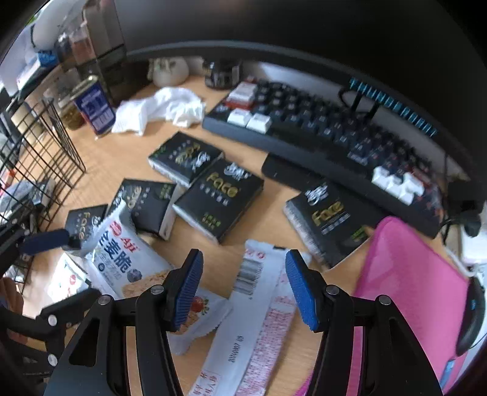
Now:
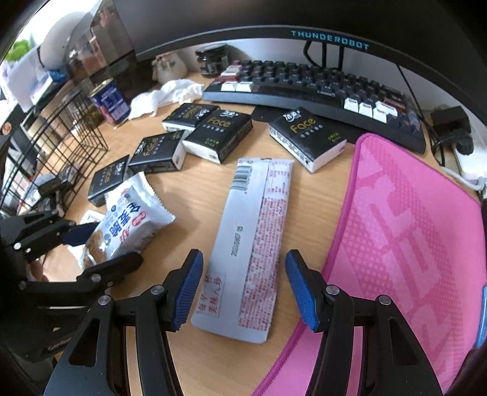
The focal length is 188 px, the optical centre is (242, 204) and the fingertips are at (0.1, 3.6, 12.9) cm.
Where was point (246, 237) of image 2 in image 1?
[245, 347]
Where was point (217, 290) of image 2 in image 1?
[212, 385]
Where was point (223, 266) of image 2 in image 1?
[219, 369]
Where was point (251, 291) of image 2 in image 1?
[244, 389]
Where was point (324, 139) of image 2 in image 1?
[347, 239]
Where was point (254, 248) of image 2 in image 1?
[252, 358]
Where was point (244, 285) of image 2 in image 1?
[238, 385]
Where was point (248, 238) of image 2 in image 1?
[247, 349]
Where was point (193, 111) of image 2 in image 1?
[189, 153]
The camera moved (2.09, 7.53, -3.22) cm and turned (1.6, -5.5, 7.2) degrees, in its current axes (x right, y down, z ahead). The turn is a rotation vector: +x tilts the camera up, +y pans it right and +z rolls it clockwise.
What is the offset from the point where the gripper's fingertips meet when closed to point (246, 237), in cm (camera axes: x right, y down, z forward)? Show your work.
Same point in image 1: (245, 347)
Lens distortion: too large to triangulate
Depth by eye ~ 12.7 cm
Right of the camera = (x - centre x) * depth / focal length = (246 - 242) * 12.7 / 188 = 0.3 cm
Down from the camera = (y - centre y) * depth / focal length = (237 - 204) * 12.7 / 188 = 2.2 cm
Offset = (right, down, depth) - fingertips = (0.3, 2.2, 12.7) - (0.1, 3.6, 12.9) = (0.2, -1.4, -0.2) cm
Between the fingers? maybe
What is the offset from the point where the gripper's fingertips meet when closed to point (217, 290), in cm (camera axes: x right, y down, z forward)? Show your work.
Same point in image 1: (212, 385)
Lens distortion: too large to triangulate
Depth by eye ~ 11.4 cm
Right of the camera ~ -1.7 cm
Down from the camera ~ 5.6 cm
Offset = (right, down, depth) - fingertips = (-1.7, 5.6, 11.4) - (0.1, 3.6, 12.9) = (-1.8, 2.0, -1.5) cm
Between the fingers? maybe
